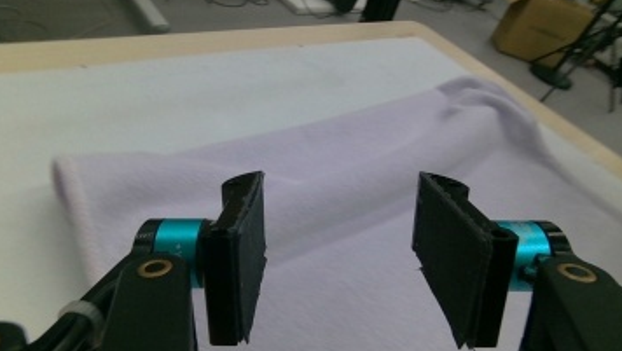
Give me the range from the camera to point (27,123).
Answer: That's 22.2 centimetres.
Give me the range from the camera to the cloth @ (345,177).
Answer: That's 24.5 centimetres.
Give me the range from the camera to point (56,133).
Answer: That's 22.3 centimetres.
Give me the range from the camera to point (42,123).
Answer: That's 22.6 centimetres.
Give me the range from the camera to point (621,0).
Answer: That's 264.7 centimetres.
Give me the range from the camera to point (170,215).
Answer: That's 20.2 centimetres.
